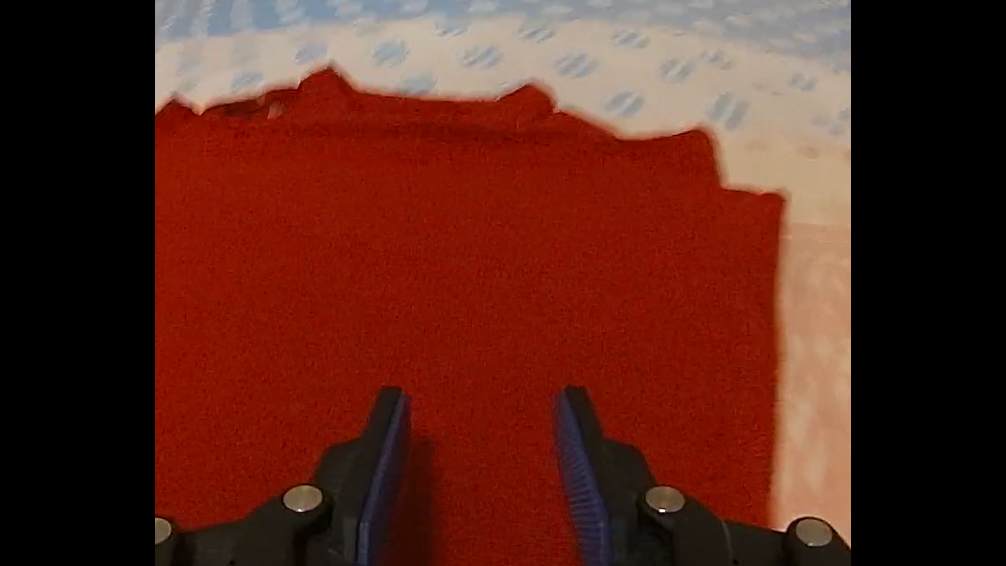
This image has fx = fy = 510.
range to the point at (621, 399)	16.1 cm
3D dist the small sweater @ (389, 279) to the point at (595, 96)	19.5 cm
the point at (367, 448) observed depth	9.5 cm
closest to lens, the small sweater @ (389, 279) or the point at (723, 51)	The small sweater @ (389, 279)
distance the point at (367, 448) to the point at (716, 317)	13.9 cm
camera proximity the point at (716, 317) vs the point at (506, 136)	The point at (716, 317)
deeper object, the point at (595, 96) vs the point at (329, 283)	The point at (595, 96)
